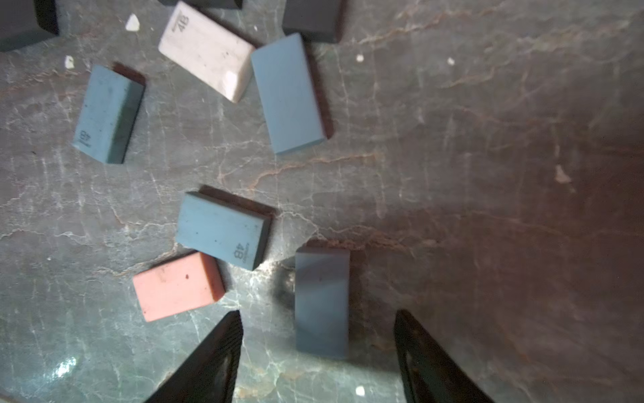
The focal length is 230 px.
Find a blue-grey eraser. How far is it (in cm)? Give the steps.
Position in the image: (280, 66)
Edge pixels: (261, 100), (313, 87)
Size in pixels = sqrt((313 - 261)^2 + (100 - 87)^2) = 54 px
Actual size ≈ 2.5 cm
Depth = focal length * actual size / size in pixels = 230 * 2.5 / 54 = 10.6 cm
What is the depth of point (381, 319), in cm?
10.8
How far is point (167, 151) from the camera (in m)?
0.124
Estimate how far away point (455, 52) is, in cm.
9.6
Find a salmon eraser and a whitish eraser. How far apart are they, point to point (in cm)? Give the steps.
Salmon eraser: at (179, 286), depth ≈ 11.6 cm
Whitish eraser: at (198, 44), depth ≈ 10.7 cm
Gap in the image plane ≈ 11.1 cm
Depth gap = 11.6 - 10.7 = 0.9 cm
Total distance = sqrt(gap in the image plane^2 + depth gap^2) = sqrt(11.1^2 + 0.9^2) = 11.1 cm
